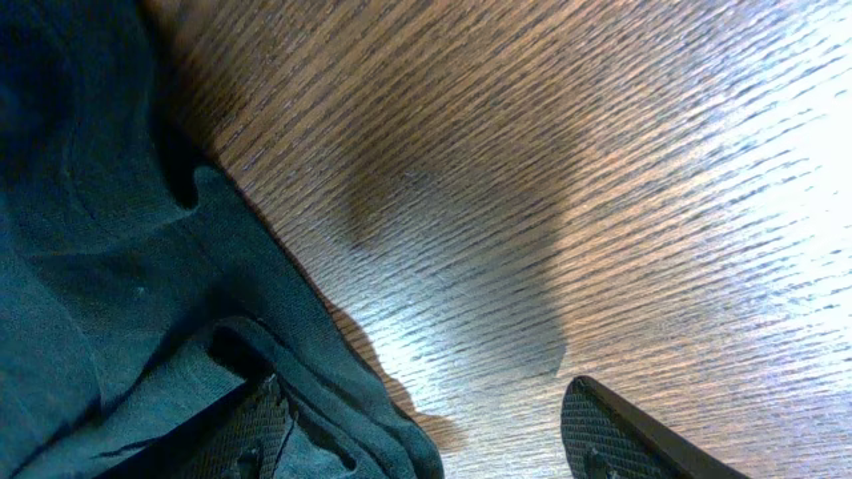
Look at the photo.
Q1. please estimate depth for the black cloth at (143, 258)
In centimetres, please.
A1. About 11.4 cm.

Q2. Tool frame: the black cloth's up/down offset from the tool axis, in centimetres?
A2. Up: 1.9 cm.

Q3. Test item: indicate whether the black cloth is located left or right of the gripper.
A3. Left.

